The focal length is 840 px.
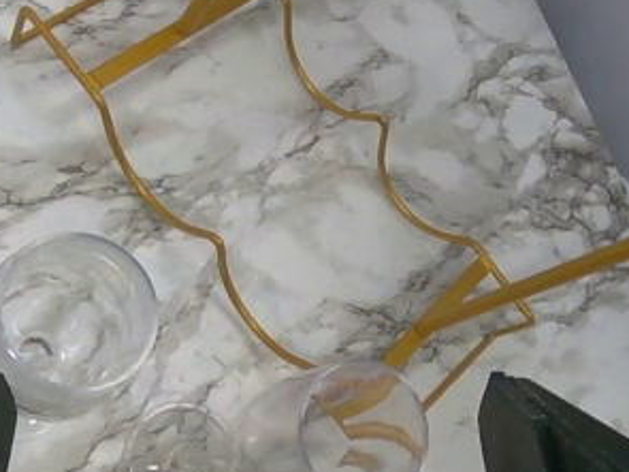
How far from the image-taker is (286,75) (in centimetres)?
58.3

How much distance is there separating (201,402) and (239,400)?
25mm

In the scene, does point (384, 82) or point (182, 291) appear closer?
point (182, 291)

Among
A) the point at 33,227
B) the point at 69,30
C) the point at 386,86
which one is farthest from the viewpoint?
the point at 386,86

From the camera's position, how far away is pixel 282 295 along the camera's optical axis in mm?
533

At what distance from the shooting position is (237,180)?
1.780 feet

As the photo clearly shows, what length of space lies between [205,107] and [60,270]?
0.267 m

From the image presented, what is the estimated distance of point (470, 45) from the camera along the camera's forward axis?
67.1cm

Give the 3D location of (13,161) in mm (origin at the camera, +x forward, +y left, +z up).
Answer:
(480, 174, 43)

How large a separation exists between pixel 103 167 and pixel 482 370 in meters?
0.293

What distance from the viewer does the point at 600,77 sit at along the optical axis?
0.721 metres

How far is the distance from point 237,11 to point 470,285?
0.796ft

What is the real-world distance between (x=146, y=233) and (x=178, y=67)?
117mm

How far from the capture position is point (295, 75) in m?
0.586

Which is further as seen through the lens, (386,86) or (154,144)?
(386,86)

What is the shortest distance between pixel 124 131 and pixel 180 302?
0.365 ft

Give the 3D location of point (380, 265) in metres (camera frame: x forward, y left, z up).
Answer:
(0.573, -0.044, -0.021)

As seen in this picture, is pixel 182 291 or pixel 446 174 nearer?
pixel 182 291

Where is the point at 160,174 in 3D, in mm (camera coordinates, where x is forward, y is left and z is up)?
(519, 96, 38)

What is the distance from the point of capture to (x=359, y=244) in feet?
1.871

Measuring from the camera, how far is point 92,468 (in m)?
0.449

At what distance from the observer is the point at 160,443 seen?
47.0 centimetres

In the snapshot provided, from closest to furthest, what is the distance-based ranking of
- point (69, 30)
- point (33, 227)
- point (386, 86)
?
1. point (33, 227)
2. point (69, 30)
3. point (386, 86)
